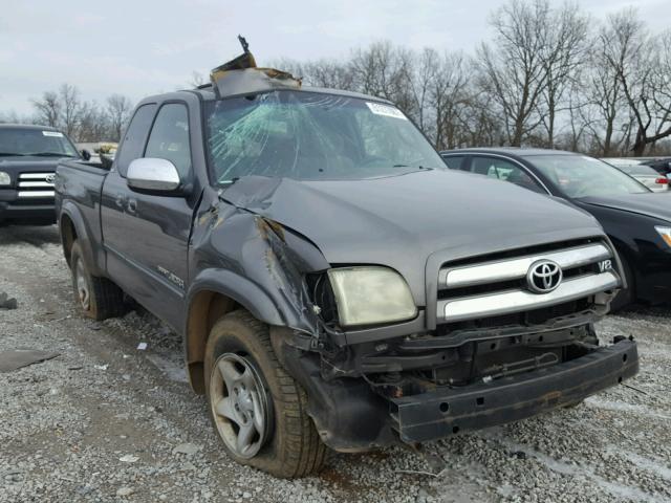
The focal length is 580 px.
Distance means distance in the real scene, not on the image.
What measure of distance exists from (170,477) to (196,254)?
1.09m

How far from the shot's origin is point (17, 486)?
271 centimetres

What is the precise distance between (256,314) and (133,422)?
4.88 ft

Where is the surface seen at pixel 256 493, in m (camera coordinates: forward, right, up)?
(2.65, -0.36, -1.10)

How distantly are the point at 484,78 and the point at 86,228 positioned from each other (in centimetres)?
5233

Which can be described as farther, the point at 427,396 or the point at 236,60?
the point at 236,60

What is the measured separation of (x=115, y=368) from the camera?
166 inches

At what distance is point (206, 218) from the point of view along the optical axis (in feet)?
9.74

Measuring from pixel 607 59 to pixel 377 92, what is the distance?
70.2 ft

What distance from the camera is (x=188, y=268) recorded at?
310 centimetres

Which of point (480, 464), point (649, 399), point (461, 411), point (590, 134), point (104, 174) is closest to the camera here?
point (461, 411)

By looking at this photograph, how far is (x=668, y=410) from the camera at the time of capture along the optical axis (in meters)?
3.53

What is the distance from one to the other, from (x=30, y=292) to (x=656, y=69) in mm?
55220

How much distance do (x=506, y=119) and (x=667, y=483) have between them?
2034 inches

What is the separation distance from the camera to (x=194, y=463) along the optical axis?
2.93 m

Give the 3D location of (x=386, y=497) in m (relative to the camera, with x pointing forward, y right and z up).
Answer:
(2.64, 0.23, -1.12)

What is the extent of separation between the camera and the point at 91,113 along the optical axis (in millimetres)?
76250

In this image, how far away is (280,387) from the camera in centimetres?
242

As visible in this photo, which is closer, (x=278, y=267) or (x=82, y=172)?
(x=278, y=267)

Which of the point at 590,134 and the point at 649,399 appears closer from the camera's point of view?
the point at 649,399

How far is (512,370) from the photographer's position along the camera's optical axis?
98.4 inches

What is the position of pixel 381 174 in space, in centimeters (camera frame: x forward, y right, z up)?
(325, 26, 43)

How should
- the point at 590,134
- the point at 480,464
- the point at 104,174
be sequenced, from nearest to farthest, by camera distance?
the point at 480,464 < the point at 104,174 < the point at 590,134
